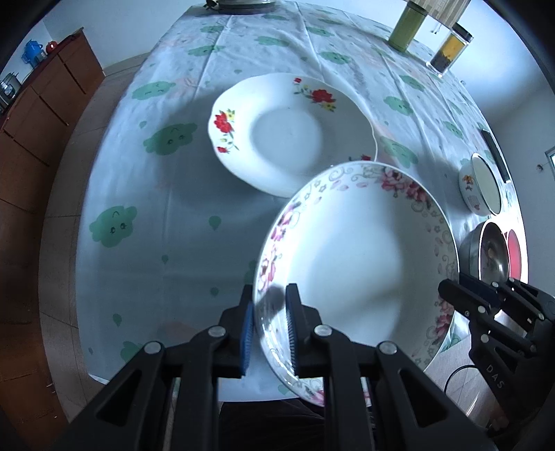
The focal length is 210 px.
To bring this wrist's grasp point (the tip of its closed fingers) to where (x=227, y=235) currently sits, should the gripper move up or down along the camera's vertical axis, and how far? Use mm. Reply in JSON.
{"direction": "up", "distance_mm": 36}

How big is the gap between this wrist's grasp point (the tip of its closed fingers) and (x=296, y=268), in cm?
2.3

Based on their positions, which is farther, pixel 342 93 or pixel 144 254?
pixel 342 93

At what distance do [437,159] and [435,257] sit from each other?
210 mm

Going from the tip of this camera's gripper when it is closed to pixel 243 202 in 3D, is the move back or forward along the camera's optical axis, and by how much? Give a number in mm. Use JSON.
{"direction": "forward", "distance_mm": 69}

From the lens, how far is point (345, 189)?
5.34 inches

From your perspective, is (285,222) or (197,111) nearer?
(285,222)

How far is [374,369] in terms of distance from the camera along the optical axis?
0.062m

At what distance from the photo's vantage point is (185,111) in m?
0.217

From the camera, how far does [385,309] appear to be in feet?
0.475

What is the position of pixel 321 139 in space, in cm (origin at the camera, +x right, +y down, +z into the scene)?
(5.7, -11.2, 21.9)

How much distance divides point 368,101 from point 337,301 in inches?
11.50

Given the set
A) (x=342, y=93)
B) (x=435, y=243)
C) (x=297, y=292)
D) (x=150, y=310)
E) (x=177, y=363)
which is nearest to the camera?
(x=177, y=363)

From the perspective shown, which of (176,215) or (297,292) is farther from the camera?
(176,215)

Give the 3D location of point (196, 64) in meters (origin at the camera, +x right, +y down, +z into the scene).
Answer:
(-0.120, -0.277, 0.241)

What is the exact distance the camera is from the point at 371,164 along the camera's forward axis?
12.8cm

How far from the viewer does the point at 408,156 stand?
232mm

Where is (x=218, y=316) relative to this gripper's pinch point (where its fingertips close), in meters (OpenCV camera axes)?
(-0.047, 0.036, 0.046)

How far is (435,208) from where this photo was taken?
0.134 metres

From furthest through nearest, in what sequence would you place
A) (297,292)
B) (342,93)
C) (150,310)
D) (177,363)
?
(342,93) > (150,310) > (297,292) > (177,363)

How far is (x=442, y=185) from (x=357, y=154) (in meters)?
0.165

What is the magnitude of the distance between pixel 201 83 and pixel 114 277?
0.271 m

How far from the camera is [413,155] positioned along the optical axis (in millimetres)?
235

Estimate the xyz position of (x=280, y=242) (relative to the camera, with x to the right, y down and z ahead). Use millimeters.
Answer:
(5, 3, 122)

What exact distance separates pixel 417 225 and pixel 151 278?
0.242 meters

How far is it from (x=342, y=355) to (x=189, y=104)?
0.965 feet

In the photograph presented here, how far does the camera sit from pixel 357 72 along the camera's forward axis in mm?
265
